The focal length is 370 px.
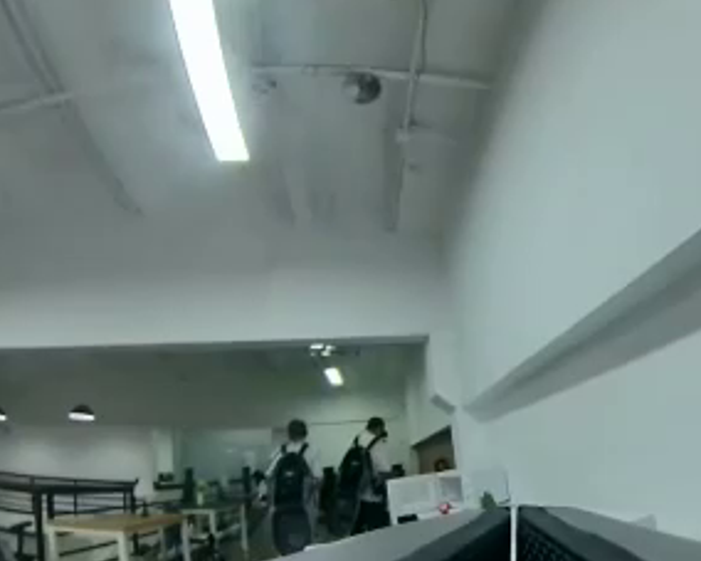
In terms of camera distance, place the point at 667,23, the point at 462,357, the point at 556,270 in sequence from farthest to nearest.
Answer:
1. the point at 462,357
2. the point at 556,270
3. the point at 667,23

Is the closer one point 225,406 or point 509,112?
point 509,112

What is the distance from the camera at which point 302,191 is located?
3111 millimetres

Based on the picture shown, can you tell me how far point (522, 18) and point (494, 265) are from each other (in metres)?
1.257

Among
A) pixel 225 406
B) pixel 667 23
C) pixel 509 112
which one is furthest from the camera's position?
pixel 225 406

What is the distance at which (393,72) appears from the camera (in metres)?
1.918

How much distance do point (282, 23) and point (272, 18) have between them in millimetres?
60

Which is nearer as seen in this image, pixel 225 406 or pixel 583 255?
pixel 583 255

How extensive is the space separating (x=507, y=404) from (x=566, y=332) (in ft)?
3.716

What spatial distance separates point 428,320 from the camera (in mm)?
3009

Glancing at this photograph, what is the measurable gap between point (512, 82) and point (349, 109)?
109.9 centimetres

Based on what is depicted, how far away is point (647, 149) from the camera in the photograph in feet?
2.246

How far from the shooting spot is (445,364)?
9.299ft

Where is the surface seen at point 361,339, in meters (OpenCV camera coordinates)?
(0.077, 0.468, 3.040)

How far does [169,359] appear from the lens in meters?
5.212

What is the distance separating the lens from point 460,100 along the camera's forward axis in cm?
210.7

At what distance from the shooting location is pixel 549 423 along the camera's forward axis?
1.474m

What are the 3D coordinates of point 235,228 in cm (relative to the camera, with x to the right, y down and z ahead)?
(-101.5, -45.4, 351.9)

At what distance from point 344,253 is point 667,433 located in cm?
284.2

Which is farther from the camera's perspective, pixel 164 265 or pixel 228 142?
pixel 164 265

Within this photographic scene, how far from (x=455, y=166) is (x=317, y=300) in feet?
4.897

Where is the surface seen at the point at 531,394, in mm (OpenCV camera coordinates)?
(895, 587, 1691)

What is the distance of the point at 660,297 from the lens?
2.584 ft
